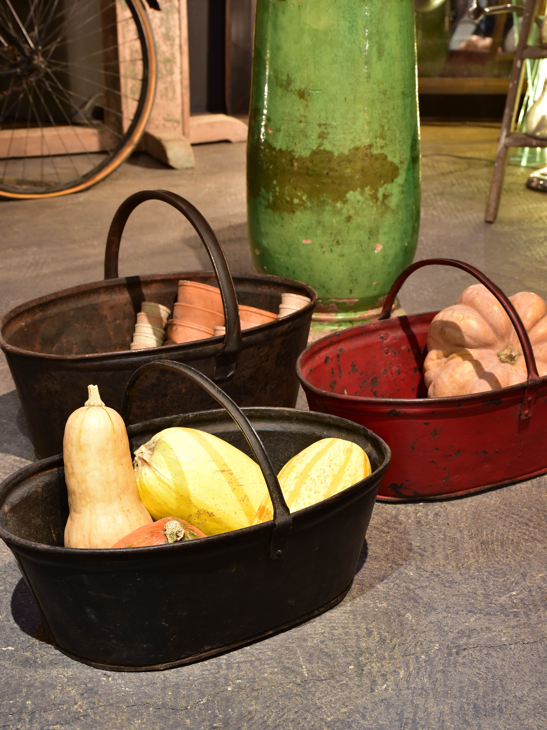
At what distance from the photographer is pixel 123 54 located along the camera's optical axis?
4.61 m

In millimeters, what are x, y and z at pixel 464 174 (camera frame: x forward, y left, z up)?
(4766, -1270, 1267)

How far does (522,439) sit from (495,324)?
31 cm

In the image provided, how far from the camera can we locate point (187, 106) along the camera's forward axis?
4977mm

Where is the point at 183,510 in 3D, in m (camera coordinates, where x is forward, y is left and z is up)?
(1.29, 0.16, -0.26)

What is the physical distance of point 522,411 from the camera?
1566mm

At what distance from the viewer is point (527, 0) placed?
139 inches

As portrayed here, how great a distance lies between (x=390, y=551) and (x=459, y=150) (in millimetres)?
4681

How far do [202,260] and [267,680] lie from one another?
234cm

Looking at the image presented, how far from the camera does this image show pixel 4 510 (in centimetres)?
120

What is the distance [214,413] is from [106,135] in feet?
13.1

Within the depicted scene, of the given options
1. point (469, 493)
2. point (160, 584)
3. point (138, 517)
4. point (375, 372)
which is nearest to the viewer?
point (160, 584)

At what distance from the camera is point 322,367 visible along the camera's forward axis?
181cm

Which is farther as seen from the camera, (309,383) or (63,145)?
(63,145)

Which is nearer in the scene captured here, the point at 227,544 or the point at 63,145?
the point at 227,544

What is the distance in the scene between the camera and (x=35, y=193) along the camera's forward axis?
3973 mm

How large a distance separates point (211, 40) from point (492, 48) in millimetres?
3256

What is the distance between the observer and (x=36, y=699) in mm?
1136

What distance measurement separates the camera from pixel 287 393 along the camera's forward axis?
6.27 ft

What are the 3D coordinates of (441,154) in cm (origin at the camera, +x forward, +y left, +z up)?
(537, -126, 158)

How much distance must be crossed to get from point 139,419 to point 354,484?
0.68m

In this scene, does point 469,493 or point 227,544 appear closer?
point 227,544

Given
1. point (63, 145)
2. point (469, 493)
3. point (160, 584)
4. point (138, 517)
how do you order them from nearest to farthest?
point (160, 584) < point (138, 517) < point (469, 493) < point (63, 145)
